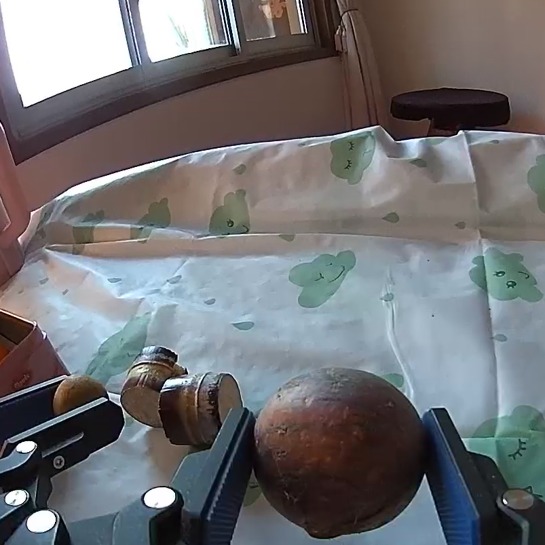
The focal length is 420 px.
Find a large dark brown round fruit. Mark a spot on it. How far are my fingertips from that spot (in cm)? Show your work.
Where the fingertips would meet: at (338, 425), depth ≈ 12.9 cm
Large dark brown round fruit: at (339, 450), depth ≈ 9.3 cm
Forward = object depth - fingertip depth = 9.3 - 12.9 = -3.6 cm
Right of the fingertips ≈ 0.0 cm
Down from the fingertips ≈ -0.4 cm
Distance = √(forward² + right² + down²) = √((-3.6)² + 0.0² + (-0.4)²) = 3.6 cm
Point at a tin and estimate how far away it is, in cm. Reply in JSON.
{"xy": [22, 362], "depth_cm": 19.4}
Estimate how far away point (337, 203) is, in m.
0.340
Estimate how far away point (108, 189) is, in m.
0.422
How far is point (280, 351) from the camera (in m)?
0.232
